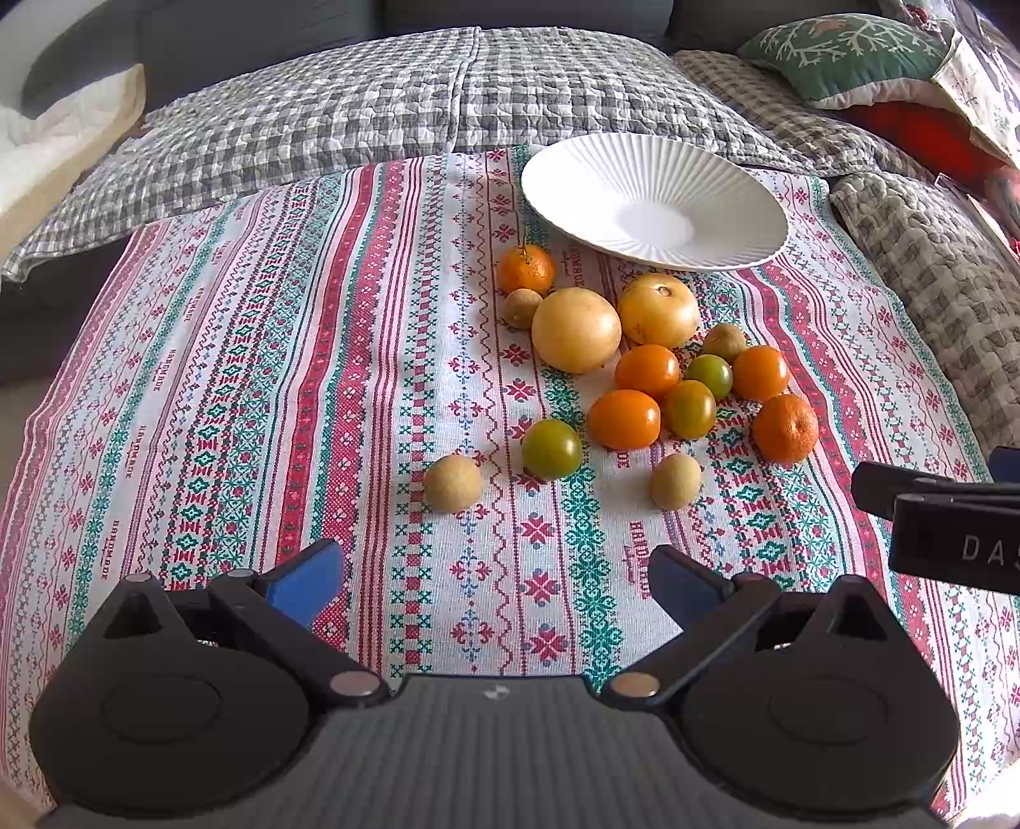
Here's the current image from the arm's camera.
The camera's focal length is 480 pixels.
(1) Set the gripper width for the large yellow-orange fruit at (575, 329): how wide is it (cm)? Reply in plain English.
Solution: 4.9 centimeters or so.
(2) Estimate how far the striped cloth at (267, 375) lies from the white ribbed plate at (649, 199) in the physical scene. Answer in cm. Reply in plain English.
Solution: roughly 33.6 centimeters
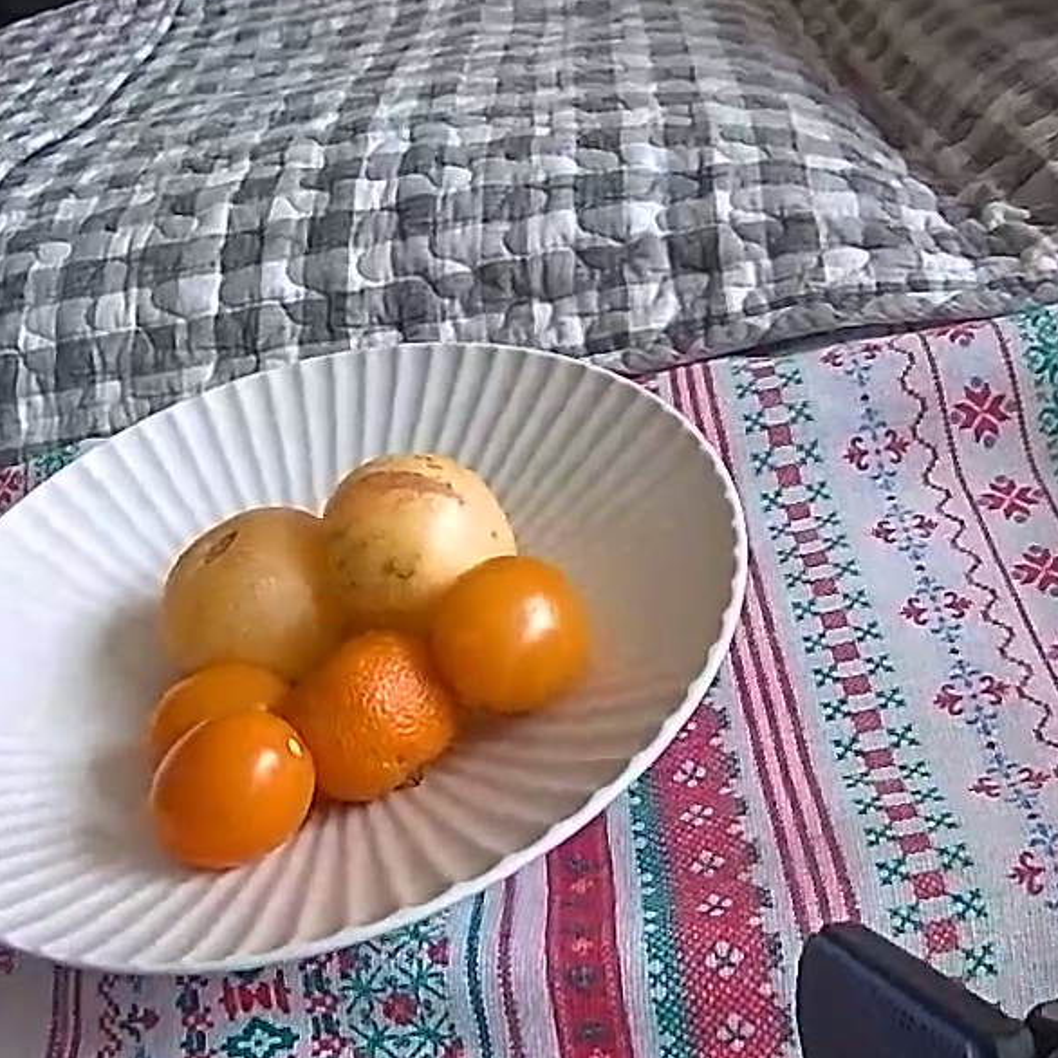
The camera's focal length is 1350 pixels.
(3) Set the gripper width for the small orange fruit at (374, 715): how wide is it (cm)? Reply in plain English.
Solution: 3.1 centimeters or so.
(4) Estimate how far the small orange fruit at (374, 715) lies from the white ribbed plate at (13, 757) in the physical scene. Answer in cm. Reply in plain English.
Solution: roughly 10.0 centimeters
